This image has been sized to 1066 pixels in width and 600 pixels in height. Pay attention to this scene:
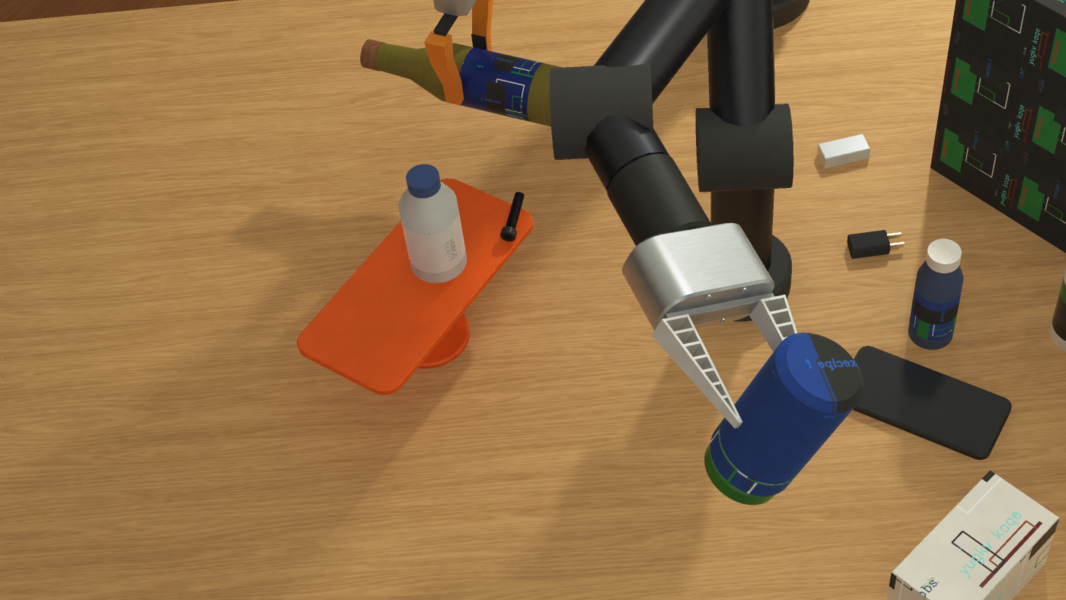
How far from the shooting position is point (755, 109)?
4.856 ft

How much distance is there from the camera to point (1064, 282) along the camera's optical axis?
5.042 ft

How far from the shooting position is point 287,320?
1.687 metres

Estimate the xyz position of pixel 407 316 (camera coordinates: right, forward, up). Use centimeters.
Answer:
(-11.6, 156.2, -1.5)

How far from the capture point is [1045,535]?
4.553 feet

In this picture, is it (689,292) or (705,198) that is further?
(705,198)

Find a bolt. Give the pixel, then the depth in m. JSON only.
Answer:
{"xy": [512, 218], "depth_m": 1.612}

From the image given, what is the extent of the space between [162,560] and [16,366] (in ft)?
0.952

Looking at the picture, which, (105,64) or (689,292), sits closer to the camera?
(689,292)

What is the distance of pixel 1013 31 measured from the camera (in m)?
1.533

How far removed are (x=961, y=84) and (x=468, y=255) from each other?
0.505 metres

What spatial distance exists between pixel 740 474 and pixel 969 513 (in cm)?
25.7

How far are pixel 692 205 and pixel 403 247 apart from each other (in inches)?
15.30

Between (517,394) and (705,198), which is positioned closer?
(517,394)

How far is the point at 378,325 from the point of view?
1558mm

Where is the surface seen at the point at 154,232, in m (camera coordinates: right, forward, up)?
(-0.400, 1.776, 0.071)

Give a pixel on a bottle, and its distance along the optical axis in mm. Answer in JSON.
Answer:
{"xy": [432, 226], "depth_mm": 1522}

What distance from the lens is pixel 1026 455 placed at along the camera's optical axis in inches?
59.87

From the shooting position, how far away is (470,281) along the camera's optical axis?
1.582m
